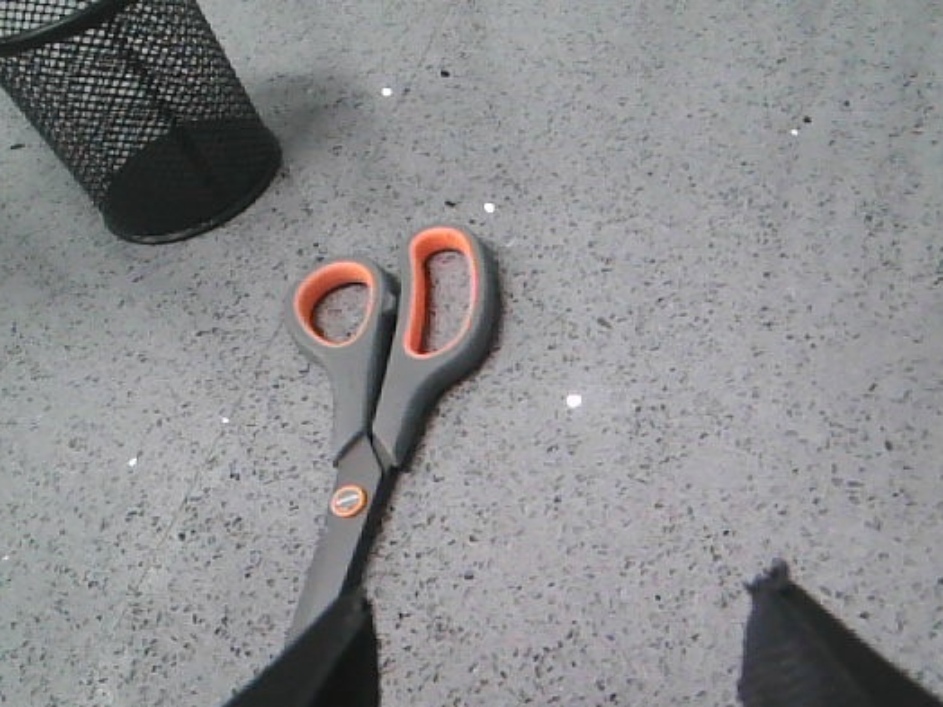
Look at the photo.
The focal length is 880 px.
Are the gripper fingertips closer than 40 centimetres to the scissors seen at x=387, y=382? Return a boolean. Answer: True
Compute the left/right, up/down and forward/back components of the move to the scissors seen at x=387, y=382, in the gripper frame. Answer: Left: 5.7 centimetres; down: 2.3 centimetres; forward: 18.1 centimetres
